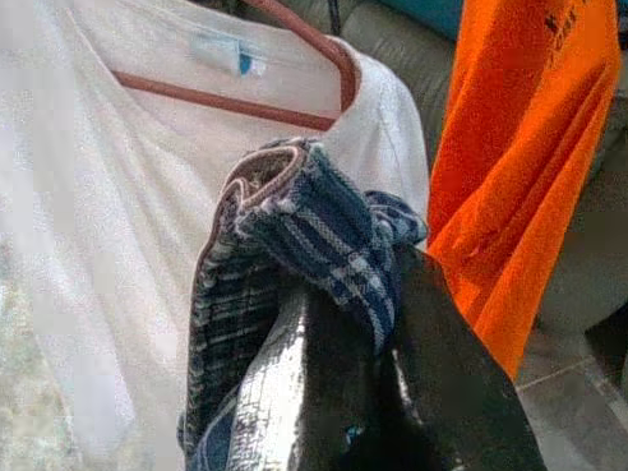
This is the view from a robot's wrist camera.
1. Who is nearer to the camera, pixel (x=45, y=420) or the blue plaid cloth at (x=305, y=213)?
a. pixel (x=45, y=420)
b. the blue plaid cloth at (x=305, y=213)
b. the blue plaid cloth at (x=305, y=213)
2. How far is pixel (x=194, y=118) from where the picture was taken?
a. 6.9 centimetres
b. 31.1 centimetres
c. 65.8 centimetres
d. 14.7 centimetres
b. 31.1 centimetres
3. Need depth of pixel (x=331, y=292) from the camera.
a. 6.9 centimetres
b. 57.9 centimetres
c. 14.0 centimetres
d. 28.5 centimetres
a. 6.9 centimetres
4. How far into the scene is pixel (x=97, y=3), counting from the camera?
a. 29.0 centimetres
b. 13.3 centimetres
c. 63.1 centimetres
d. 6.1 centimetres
a. 29.0 centimetres
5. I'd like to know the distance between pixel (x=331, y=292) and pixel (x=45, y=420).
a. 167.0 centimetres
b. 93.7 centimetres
b. 93.7 centimetres
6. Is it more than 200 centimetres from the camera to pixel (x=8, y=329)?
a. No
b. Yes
a. No
